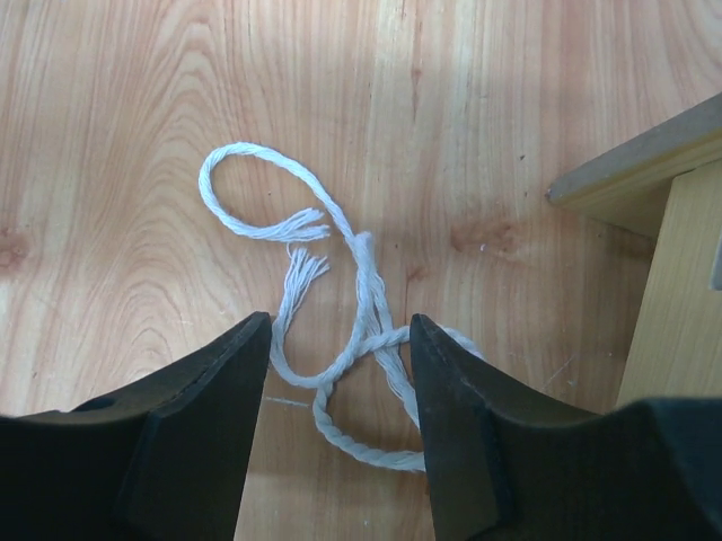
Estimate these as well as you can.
Which of point (292,228) and the frame leg at pixel (677,225) is the camera farther from?
Answer: point (292,228)
Which of point (473,184) and point (161,488) is the camera farther from?
Answer: point (473,184)
Which of point (359,29) and point (615,171) is the camera farther from?
Answer: point (359,29)
How far does the camera sit from point (449,273)? In cm, please. Leave out the unit.
Answer: 16.0
depth from camera for point (529,142)
In cm, please. Leave out the unit.
Answer: 16.6
